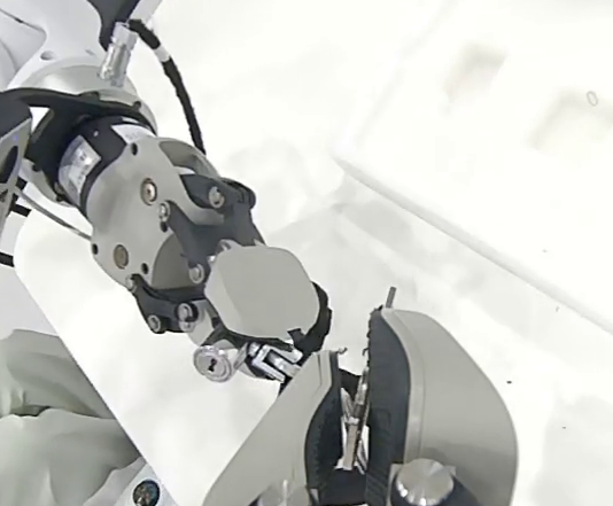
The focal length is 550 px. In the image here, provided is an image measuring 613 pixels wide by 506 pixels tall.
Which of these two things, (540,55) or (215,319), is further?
(540,55)

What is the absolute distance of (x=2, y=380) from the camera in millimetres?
864

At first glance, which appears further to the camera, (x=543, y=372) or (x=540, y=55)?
(x=540, y=55)

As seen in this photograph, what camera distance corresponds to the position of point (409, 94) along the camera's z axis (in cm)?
44.3

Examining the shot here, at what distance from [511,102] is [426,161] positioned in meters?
0.072

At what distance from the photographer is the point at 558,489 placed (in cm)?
32.5

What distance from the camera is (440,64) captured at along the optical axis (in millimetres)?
436

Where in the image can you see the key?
(350, 431)

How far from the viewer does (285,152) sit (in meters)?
0.539

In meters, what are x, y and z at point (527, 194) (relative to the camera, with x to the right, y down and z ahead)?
(0.148, -0.042, 0.371)

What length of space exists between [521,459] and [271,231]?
11.71 inches

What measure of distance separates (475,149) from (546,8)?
0.376 ft

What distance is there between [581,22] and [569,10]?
13 millimetres

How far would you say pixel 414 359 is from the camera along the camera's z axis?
0.334 feet

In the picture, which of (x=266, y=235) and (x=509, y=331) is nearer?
(x=509, y=331)

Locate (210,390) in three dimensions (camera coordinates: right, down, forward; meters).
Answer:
(-0.091, 0.125, 0.505)

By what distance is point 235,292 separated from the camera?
0.248 metres

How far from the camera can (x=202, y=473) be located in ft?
1.576
